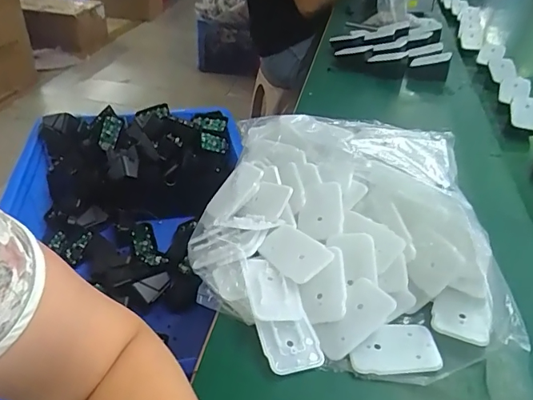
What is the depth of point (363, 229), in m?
0.405
